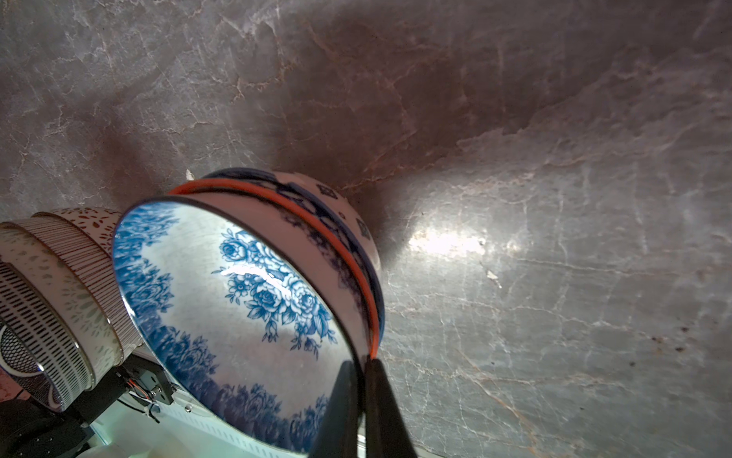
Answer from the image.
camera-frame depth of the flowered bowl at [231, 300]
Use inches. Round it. 6 inches
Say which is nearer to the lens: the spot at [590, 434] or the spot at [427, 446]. the spot at [590, 434]
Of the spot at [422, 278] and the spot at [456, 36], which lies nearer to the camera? the spot at [456, 36]
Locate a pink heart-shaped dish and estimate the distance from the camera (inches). pink heart-shaped dish not found
